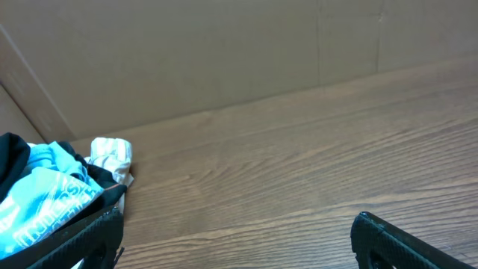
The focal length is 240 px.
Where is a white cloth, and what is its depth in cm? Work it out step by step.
Location: (112, 149)
Edges: (93, 142), (130, 166)
Size in the image = sqrt((130 - 93)^2 + (166 - 142)^2) = 44 px
Real size ≈ 7.4 cm
Depth = focal length * real size / size in the image = 240 * 7.4 / 44 = 40.4 cm
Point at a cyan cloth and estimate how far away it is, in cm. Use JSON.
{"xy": [55, 190], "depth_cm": 25.2}
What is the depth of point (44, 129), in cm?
63.4
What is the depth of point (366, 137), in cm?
39.3
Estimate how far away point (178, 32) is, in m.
0.531
